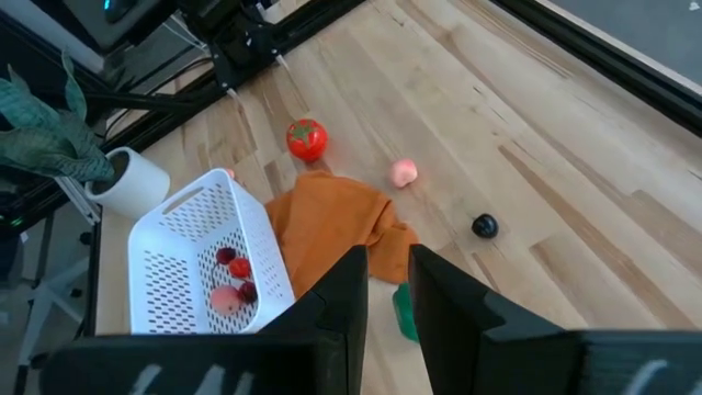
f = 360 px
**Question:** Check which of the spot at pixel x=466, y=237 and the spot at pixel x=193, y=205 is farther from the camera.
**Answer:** That would be the spot at pixel x=193, y=205.

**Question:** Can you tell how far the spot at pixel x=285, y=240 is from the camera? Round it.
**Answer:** Maybe 43 cm.

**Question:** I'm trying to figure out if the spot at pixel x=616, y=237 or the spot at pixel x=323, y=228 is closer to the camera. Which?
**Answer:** The spot at pixel x=616, y=237 is nearer.

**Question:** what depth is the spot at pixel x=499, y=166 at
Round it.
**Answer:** Looks like 39 cm.

